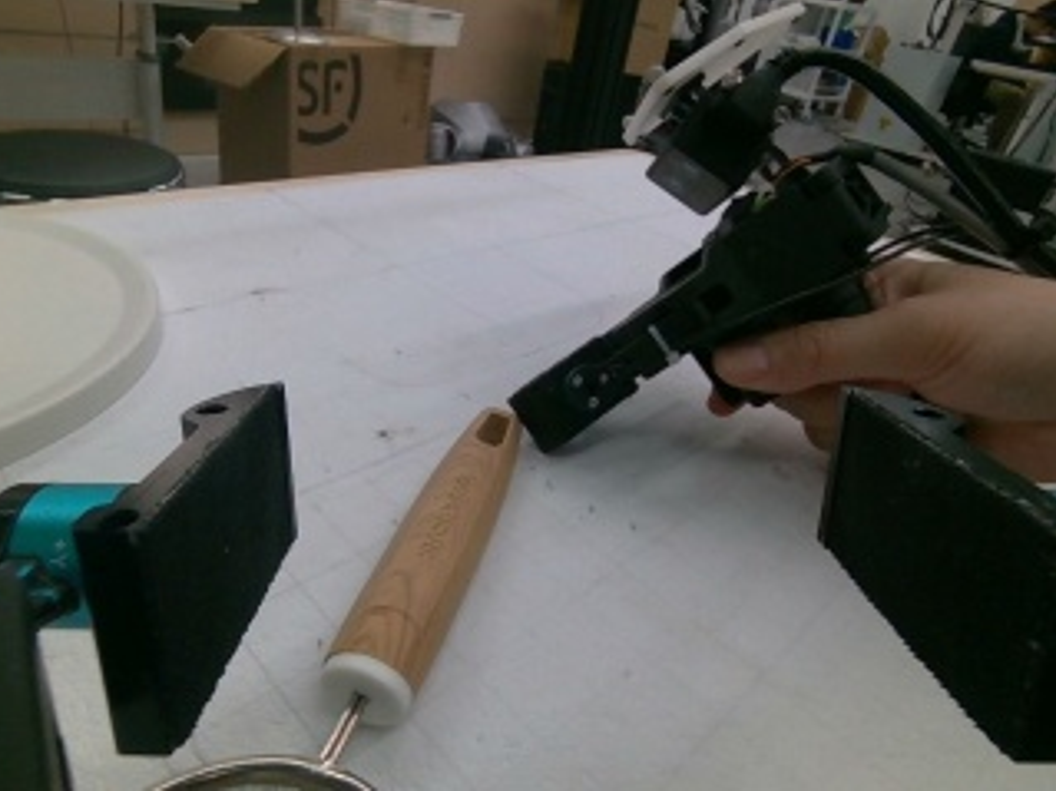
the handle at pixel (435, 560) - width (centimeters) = 2
